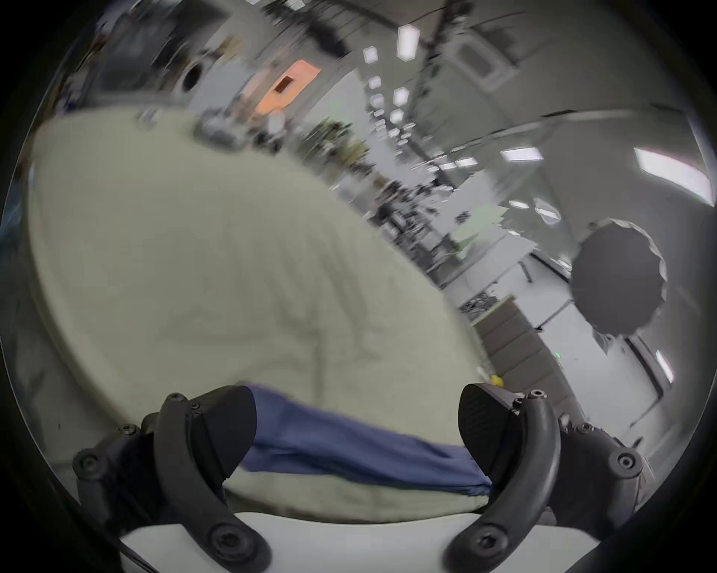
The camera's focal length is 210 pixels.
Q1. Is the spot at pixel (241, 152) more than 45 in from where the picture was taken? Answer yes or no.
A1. no

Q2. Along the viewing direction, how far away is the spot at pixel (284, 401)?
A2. ~19.6 cm

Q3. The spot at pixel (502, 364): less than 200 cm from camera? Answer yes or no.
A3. yes

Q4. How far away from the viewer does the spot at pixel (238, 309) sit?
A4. ~23.0 cm

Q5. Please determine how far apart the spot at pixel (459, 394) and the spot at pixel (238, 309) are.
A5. ~62.1 cm

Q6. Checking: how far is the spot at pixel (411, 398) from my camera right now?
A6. ~36.3 cm

